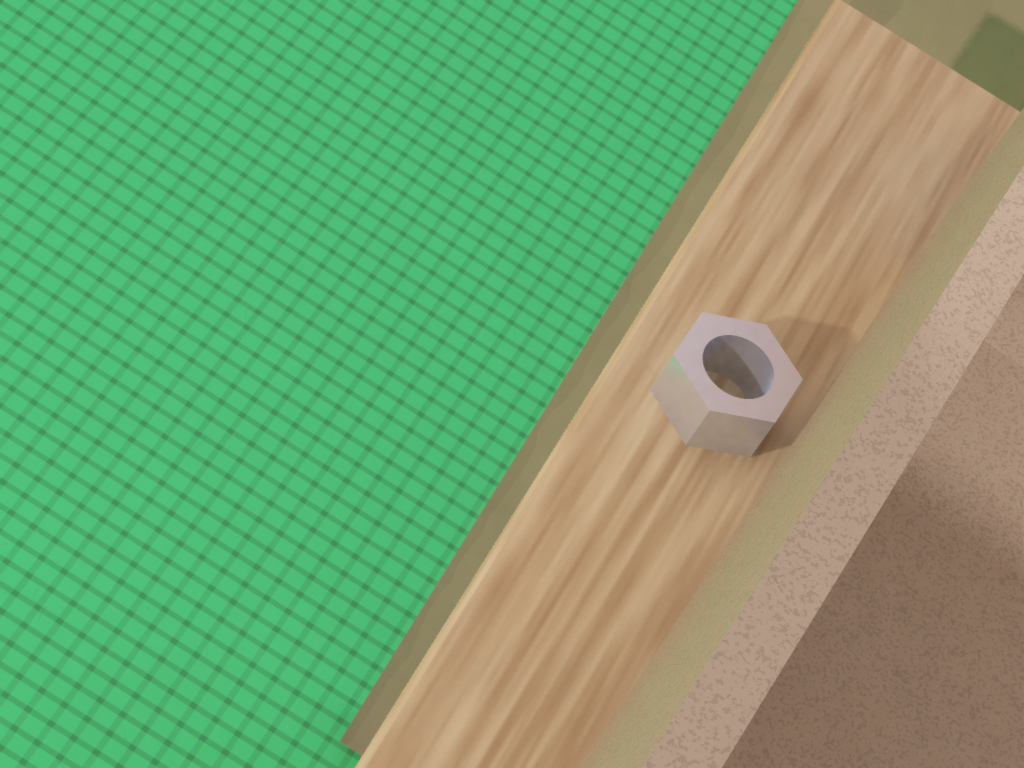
[request] How much distance separates the camera from point (831, 763)?
[reply] Depth: 81.0 cm.
[request] Which one is closer to the lens, the nut at (741, 364) or point (515, 316), in this image?
[reply] Going with the nut at (741, 364).
[request] As seen in the photo, which lies farther from the camera: point (986, 651) or point (346, 102)?
[reply] Point (346, 102) lies farther out.
[request] Point (162, 336) — depth?
[reply] Somewhere near 158.3 cm.
